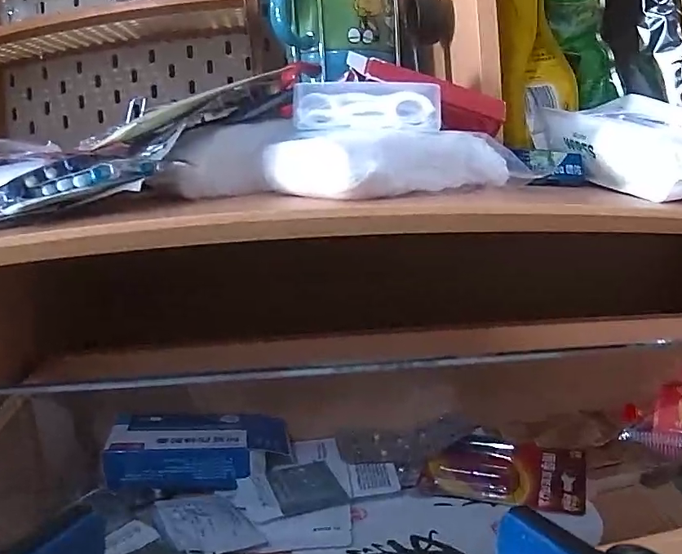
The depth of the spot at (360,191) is 28.6 cm.
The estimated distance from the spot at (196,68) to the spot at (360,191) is 38.5 cm.
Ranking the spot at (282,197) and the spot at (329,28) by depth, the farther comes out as the spot at (329,28).
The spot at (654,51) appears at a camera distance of 48.8 cm.
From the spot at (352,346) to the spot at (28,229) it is 24.3 cm.
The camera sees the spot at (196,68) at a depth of 59.0 cm.
